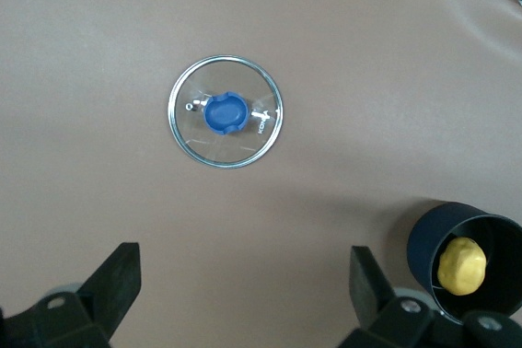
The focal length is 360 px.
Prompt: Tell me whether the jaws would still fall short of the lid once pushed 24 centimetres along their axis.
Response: yes

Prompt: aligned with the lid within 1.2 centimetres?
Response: no

